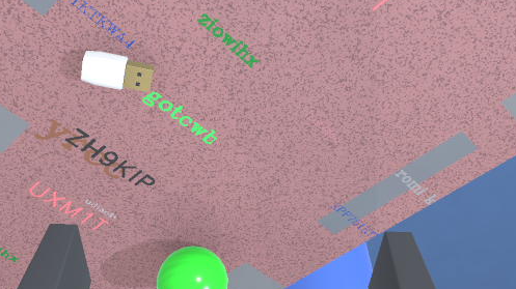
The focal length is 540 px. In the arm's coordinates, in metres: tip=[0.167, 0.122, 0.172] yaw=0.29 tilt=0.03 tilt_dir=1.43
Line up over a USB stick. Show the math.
USB stick: at (115, 71)
Spot straight below the gripper: (233, 20)
Error right in the picture ~ -0.051 m
Error up in the picture ~ -0.020 m
Picture right, in the arm's axes = (cos(yaw), sin(yaw)) = (cos(0.29), sin(0.29)) = (0.958, 0.286)
Picture up, in the arm's axes = (-sin(yaw), cos(yaw)) = (-0.286, 0.958)
Move = error right * picture right + error up * picture up = -0.051 * (0.958, 0.286) + (-0.020) * (-0.286, 0.958) = (-0.043, -0.034) m
Goal = tip + move = (0.167, 0.122) + (-0.043, -0.034) = (0.124, 0.088) m
Length of the move = sqrt((-0.043)**2 + (-0.034)**2) = 0.055 m
Lined up before moving (within 0.02 m)? 0.055 >= 0.02, so no
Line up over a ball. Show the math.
Ball: at (192, 283)
Spot straight below the gripper: (233, 20)
Error right in the picture ~ -0.019 m
Error up in the picture ~ -0.138 m
Picture right, in the arm's axes = (cos(yaw), sin(yaw)) = (cos(0.29), sin(0.29)) = (0.958, 0.286)
Picture up, in the arm's axes = (-sin(yaw), cos(yaw)) = (-0.286, 0.958)
Move = error right * picture right + error up * picture up = -0.019 * (0.958, 0.286) + (-0.138) * (-0.286, 0.958) = (0.021, -0.138) m
Goal = tip + move = (0.167, 0.122) + (0.021, -0.138) = (0.188, -0.016) m
Length of the move = sqrt(0.021**2 + (-0.138)**2) = 0.140 m
Lined up before moving (within 0.02 m)? 0.140 >= 0.02, so no
